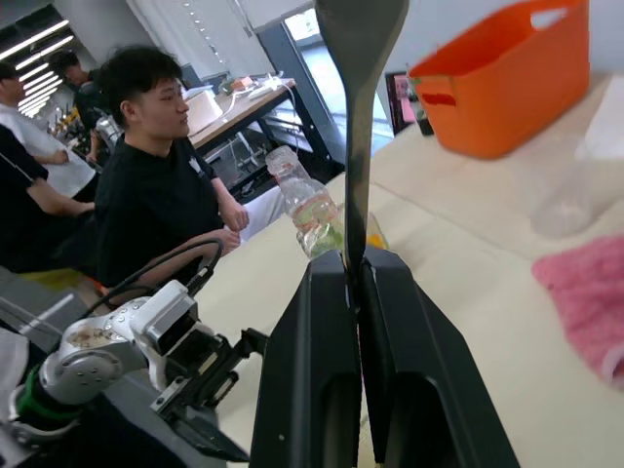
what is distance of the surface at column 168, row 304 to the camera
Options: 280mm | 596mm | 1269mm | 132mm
280mm

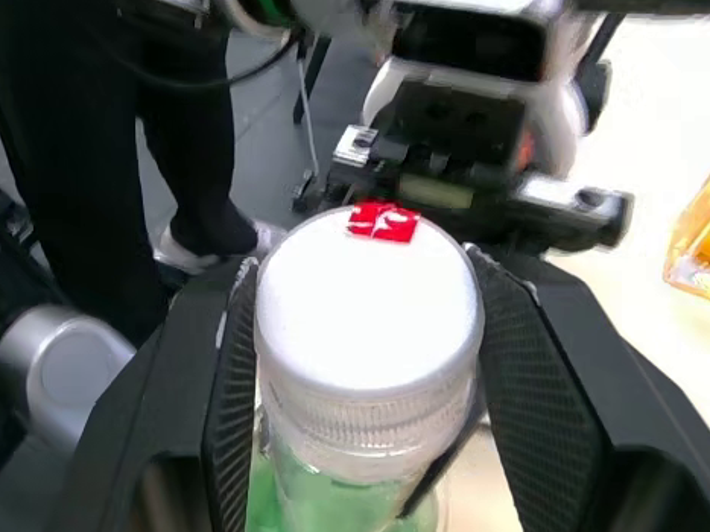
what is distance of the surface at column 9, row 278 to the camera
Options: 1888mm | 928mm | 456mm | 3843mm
456mm

